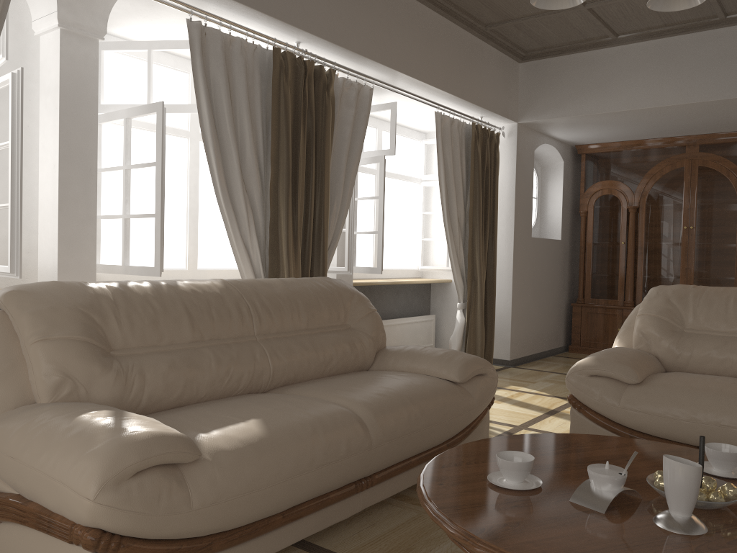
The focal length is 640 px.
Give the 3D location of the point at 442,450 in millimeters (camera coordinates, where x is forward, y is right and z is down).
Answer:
(2735, 316, 745)

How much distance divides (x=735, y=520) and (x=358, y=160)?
3288 mm

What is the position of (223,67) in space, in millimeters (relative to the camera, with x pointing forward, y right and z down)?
(3415, -776, -1119)

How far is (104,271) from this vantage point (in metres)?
3.66

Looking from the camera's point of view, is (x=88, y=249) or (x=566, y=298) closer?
(x=88, y=249)

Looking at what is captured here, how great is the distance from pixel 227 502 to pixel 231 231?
2.02 metres

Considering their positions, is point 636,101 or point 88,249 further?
point 636,101

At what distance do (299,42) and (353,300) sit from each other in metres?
1.70

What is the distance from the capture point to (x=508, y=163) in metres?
6.05

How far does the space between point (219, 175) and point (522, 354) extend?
12.8 ft

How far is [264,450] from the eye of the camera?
6.27 feet

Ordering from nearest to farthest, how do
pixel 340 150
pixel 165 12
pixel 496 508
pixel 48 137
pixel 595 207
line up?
pixel 496 508 → pixel 48 137 → pixel 165 12 → pixel 340 150 → pixel 595 207

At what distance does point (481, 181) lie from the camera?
5.58 metres

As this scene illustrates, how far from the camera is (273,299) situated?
2821 millimetres

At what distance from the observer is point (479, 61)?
536cm

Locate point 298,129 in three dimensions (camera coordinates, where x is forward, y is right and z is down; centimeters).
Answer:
(380, -42, -87)

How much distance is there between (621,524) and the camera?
1.51m

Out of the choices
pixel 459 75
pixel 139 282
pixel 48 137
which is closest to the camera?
pixel 139 282

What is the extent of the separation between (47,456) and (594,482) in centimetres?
139

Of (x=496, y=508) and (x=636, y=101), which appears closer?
(x=496, y=508)

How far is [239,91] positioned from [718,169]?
4.95 meters

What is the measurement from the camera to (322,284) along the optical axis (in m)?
3.20

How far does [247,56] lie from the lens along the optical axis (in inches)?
141
